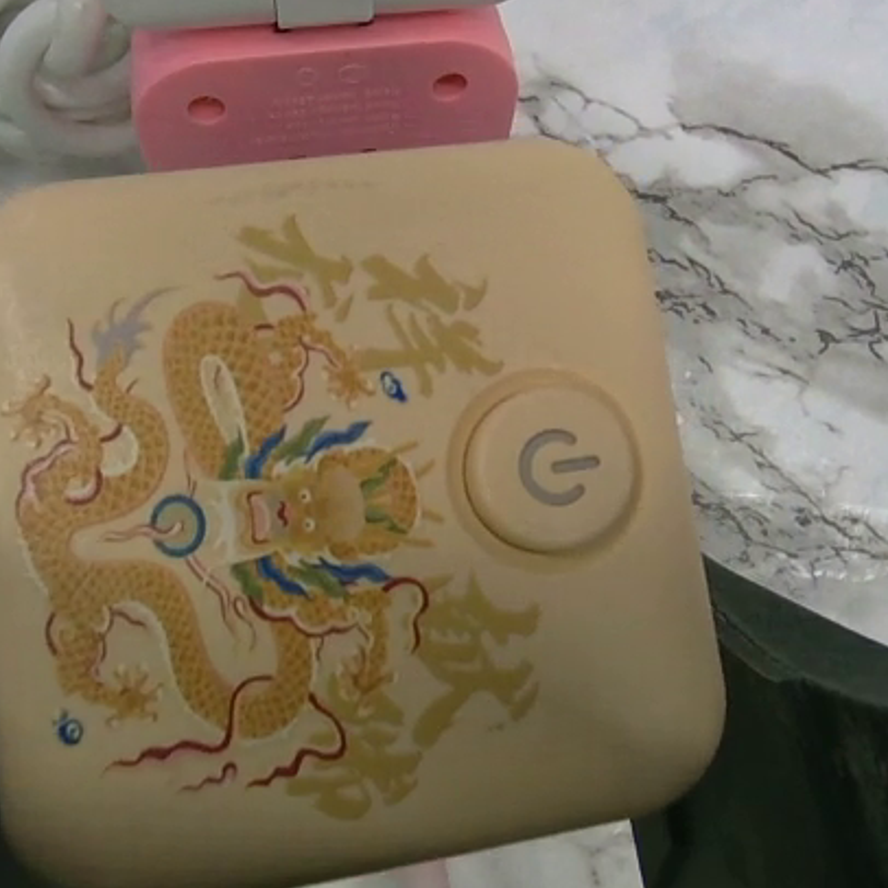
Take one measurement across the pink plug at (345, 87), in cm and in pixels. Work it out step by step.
True size: about 5.8 cm
Edges: (133, 102), (515, 75)
Apparent size = sqrt((515 - 133)^2 + (102 - 75)^2) = 383 px
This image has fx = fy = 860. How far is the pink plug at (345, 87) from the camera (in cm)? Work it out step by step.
Depth = focal length * true size / apparent size = 860 * 5.8 / 383 = 13.0 cm
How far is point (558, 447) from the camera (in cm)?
7.1
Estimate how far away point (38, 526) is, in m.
0.07
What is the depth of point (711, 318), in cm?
21.1
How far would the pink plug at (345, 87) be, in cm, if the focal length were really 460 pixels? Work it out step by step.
Depth = focal length * true size / apparent size = 460 * 5.8 / 383 = 7.0 cm
